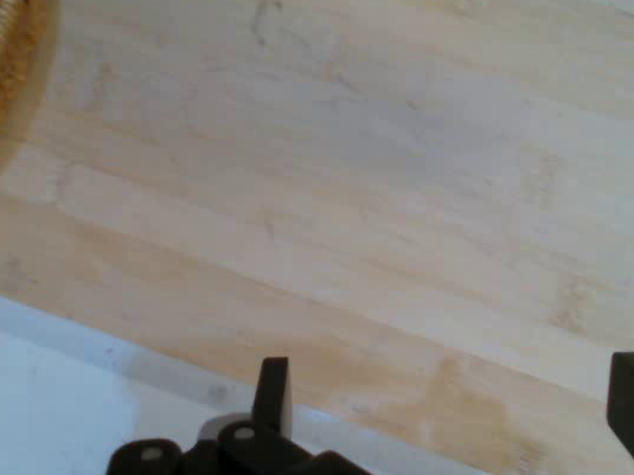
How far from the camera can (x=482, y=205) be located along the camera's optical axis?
325 mm

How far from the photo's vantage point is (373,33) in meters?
0.337

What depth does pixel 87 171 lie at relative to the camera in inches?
13.05

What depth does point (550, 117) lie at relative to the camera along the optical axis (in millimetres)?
330

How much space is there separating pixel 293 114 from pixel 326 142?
2.1cm

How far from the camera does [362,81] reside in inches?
13.17

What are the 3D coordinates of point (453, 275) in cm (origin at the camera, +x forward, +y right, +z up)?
(32.2, 6.1, -1.7)

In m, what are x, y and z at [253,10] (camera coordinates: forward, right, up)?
(0.341, -0.030, 0.107)

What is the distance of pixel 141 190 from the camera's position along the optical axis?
1.082ft

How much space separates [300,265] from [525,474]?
5.23 inches

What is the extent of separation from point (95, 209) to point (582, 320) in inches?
8.83

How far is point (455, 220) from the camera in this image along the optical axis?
1.066 feet

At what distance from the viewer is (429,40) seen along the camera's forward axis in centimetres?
33.6

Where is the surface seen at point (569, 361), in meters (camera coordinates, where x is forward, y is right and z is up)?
(0.316, 0.110, -0.055)

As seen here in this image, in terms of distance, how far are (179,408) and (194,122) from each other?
0.426 feet

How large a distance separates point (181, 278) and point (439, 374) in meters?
0.123

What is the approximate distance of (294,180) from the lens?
1.079 ft

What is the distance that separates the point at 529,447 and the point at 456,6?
20.2 cm
